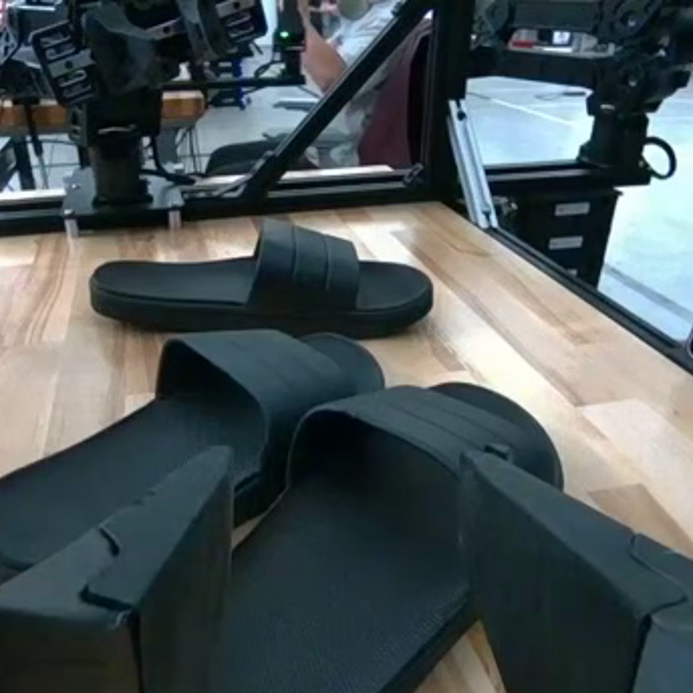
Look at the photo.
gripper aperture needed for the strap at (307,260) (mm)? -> 74
